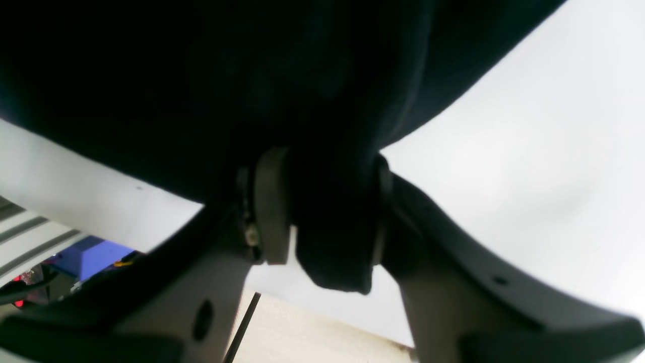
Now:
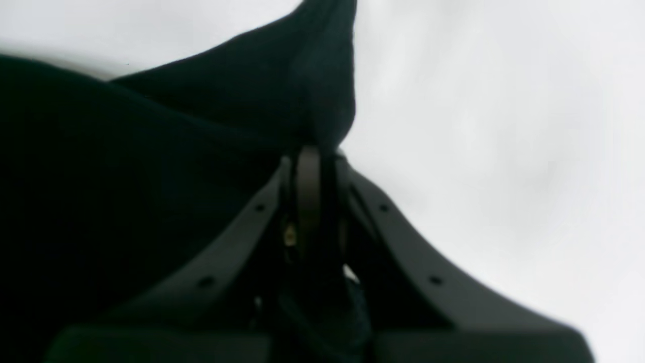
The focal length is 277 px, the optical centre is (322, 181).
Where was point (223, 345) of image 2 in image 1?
on the gripper
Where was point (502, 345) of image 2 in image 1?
on the gripper
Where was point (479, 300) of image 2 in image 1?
on the gripper
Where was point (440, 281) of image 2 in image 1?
on the gripper
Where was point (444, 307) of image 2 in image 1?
on the gripper
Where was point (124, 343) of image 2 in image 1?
on the gripper
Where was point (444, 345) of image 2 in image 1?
on the gripper
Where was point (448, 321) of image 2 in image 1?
on the gripper
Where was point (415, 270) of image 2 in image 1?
on the gripper
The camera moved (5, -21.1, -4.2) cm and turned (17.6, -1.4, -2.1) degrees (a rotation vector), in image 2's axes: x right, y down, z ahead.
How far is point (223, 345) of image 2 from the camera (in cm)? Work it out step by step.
Match in image 1: it moves with the camera, so can't triangulate
Depth ≈ 3.9 cm
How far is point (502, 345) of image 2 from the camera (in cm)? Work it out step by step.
Match in image 1: it moves with the camera, so can't triangulate
Depth ≈ 3.9 cm
